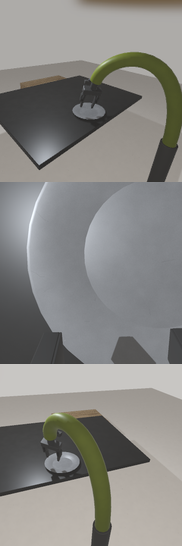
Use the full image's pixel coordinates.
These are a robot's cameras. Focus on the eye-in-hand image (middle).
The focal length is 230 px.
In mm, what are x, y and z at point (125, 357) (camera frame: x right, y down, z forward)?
(32, 78, 216)

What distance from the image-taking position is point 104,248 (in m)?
0.224

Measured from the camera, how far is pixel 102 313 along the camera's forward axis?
8.87 inches

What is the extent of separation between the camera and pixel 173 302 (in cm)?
21.5

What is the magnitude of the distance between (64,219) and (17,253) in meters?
0.063

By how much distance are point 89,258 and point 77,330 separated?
7.0 cm

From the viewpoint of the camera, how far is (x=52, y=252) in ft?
0.736

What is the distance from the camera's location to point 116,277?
223 millimetres

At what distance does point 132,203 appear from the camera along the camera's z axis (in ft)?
0.713

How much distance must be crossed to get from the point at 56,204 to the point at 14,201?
53mm

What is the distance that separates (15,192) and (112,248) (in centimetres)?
11.6

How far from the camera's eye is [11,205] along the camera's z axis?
24.4 centimetres

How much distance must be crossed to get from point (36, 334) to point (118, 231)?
134 mm

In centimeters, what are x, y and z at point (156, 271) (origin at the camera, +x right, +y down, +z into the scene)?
(6.1, -0.1, 21.6)

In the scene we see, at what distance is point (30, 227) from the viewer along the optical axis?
220mm

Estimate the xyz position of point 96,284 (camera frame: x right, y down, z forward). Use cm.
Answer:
(0.5, 1.1, 22.7)

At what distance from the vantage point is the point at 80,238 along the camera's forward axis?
0.743ft

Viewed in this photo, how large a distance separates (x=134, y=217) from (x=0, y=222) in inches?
5.40
